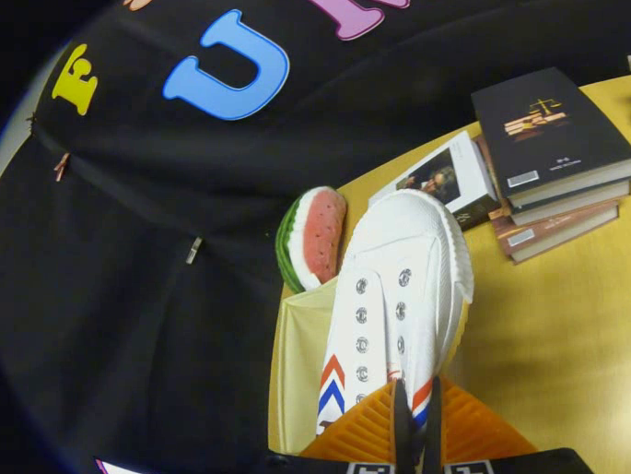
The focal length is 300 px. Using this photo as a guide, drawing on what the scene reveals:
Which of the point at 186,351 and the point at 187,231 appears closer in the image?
the point at 186,351

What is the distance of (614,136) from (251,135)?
0.850 meters

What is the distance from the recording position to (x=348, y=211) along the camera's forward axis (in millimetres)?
785

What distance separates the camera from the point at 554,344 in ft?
0.818

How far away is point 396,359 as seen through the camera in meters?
0.127

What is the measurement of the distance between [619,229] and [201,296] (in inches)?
48.03

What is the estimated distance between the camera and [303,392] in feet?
1.194

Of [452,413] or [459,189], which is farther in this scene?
[459,189]

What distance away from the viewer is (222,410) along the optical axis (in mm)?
904

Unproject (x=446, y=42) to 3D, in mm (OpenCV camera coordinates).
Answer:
(233, -515, 504)

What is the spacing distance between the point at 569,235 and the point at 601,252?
5.2 centimetres

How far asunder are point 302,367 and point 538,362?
12.31 inches

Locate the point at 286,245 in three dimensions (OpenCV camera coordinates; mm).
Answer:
(-63, 21, 656)

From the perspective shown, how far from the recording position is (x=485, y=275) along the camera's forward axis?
1.242 ft

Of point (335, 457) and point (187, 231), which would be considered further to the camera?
point (187, 231)

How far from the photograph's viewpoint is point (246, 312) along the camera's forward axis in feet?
3.795

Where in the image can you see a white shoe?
[393, 306]

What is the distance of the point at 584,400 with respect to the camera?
180mm
